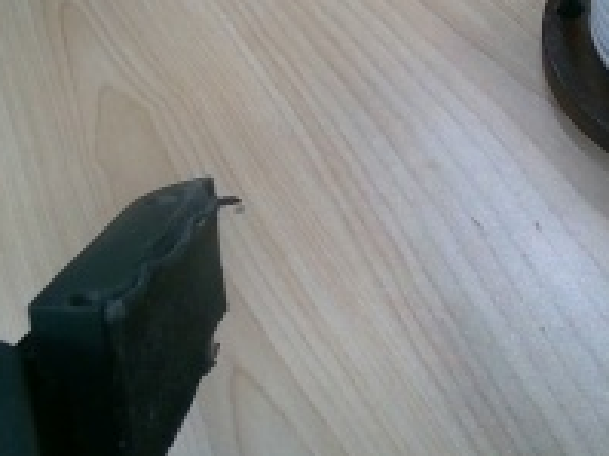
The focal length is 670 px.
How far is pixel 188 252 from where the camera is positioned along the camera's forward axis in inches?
3.39

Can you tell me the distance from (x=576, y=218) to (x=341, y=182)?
73 mm

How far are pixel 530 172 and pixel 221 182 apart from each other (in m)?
0.100

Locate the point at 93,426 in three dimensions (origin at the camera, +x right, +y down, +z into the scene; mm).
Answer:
(-21, 20, 72)

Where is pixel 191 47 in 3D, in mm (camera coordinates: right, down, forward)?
(-43, -69, 259)

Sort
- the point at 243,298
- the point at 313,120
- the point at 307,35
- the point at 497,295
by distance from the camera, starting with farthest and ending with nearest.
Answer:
the point at 307,35, the point at 313,120, the point at 243,298, the point at 497,295

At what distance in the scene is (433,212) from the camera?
0.198 m

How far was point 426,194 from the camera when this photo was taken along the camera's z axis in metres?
0.201

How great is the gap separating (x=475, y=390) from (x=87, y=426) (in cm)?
12.0

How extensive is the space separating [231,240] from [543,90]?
0.111 metres

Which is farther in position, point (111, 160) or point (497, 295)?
point (111, 160)

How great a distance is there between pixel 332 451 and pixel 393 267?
0.172 feet

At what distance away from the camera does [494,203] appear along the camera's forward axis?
19.4 centimetres

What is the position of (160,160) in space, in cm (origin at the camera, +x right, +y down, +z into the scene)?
(-4.8, -2.3, 23.5)

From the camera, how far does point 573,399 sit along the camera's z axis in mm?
163

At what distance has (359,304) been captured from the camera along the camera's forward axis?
7.50 inches

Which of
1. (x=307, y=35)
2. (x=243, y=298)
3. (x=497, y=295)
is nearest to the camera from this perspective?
(x=497, y=295)

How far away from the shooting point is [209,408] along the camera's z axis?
188 mm

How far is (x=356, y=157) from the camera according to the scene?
0.214 meters

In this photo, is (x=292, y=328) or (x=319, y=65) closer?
(x=292, y=328)

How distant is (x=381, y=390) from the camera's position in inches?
6.98
